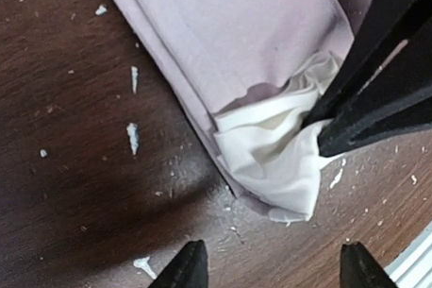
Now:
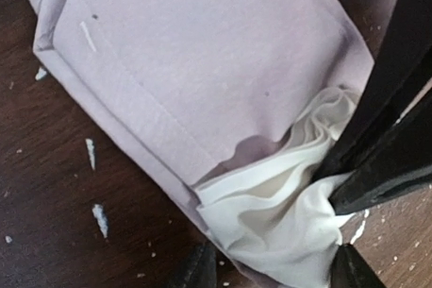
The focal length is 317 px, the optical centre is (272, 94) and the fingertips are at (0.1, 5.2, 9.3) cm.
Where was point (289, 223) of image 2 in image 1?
[285, 158]
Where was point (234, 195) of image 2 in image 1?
[244, 126]
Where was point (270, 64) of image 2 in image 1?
[280, 27]
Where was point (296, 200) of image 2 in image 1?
[292, 140]
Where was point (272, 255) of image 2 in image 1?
[268, 182]
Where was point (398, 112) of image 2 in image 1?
[373, 70]
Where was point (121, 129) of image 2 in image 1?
[167, 57]
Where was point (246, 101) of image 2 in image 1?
[259, 54]
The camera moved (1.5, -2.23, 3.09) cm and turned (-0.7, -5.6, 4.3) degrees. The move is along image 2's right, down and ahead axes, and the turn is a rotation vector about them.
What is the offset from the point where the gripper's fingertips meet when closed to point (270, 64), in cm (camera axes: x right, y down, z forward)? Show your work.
In image 1: (280, 27)
Lens distortion: small
Corrected for the turn = (280, 27) rotated by (0.7, 5.6, -4.3) degrees = (306, 21)
Shift in y = 21 - 64 = -43 px
Pixels from centre = 21 - 94 = -73 px
Depth = (focal length * move down - pixels from centre * move ahead) / shift = (317 * (-2.23) - (-73) * 3.09) / (-43) = (-706.91 - (-225.57)) / (-43) = -481.34 / (-43) = 11.2 cm
Right of the camera = (x - centre x) * depth / focal length = (270 - 272) * 11.2 / 317 = -0.1 cm
Down from the camera = (y - centre y) * depth / focal length = (64 - 94) * 11.2 / 317 = -1.1 cm
Offset = (right, down, depth) - fingertips = (-0.1, -1.1, 11.2) - (0.1, 5.2, 9.3) = (-0.2, -6.3, 1.9) cm
Would the fingertips close on that exact spot? no
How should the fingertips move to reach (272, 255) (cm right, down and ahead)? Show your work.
In image 1: (268, 182)
Lens distortion: too large to triangulate
Estimated depth ~ 9.5 cm
Right of the camera ~ 0.0 cm
Down from the camera ~ 5.3 cm
Offset = (right, down, depth) - fingertips = (0.0, 5.3, 9.5) - (0.1, 5.2, 9.3) = (-0.1, 0.1, 0.2) cm
Would the fingertips close on that exact spot? yes
